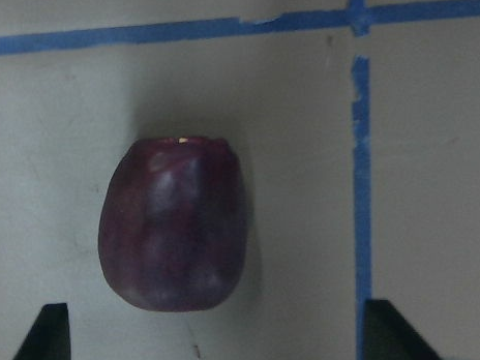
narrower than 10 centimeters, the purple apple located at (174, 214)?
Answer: Yes
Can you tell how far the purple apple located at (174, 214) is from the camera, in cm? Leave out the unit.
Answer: 21.8
